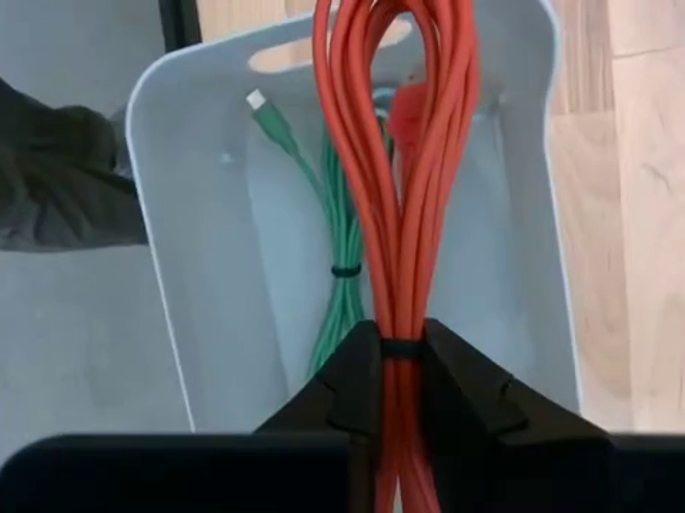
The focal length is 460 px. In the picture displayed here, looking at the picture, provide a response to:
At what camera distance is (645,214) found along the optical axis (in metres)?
0.201

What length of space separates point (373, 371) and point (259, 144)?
17.2 centimetres

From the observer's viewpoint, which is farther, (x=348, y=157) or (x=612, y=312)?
(x=612, y=312)

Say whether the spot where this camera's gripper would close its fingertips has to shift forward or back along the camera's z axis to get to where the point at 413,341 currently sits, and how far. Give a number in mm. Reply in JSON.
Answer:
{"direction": "back", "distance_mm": 18}

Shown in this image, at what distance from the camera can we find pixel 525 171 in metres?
0.185

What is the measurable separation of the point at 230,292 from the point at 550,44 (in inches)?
5.89

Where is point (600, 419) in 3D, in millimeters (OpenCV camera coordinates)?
(124, 79, 217)

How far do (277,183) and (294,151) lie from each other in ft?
0.072

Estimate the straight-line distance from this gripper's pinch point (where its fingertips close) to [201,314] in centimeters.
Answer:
9.4

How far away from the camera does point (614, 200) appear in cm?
20.3

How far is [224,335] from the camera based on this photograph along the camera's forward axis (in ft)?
0.620

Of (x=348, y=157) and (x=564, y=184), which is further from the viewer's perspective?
(x=564, y=184)

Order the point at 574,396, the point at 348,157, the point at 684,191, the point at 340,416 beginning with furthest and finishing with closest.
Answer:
the point at 684,191
the point at 574,396
the point at 348,157
the point at 340,416

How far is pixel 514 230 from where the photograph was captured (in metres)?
0.210

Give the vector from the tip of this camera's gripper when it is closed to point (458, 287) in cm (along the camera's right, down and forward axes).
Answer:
(4.4, -0.5, 11.0)

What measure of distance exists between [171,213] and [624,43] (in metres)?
0.199

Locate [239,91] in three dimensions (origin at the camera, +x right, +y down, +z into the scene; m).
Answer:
(-0.040, -0.064, 0.180)

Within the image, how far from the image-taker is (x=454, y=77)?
95mm

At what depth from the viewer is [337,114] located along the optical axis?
9.4cm

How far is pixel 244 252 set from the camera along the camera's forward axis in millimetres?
217

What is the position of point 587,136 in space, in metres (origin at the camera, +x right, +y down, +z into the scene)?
(0.109, -0.053, 0.202)

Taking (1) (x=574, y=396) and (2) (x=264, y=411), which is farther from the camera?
(2) (x=264, y=411)

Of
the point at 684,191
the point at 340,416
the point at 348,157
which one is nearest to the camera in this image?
the point at 340,416

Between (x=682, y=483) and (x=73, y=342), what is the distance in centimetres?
140.7

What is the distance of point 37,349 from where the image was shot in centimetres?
124.0

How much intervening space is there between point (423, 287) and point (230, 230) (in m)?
0.135

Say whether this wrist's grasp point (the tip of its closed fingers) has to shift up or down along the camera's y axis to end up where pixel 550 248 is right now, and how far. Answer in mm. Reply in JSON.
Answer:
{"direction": "up", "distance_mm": 22}
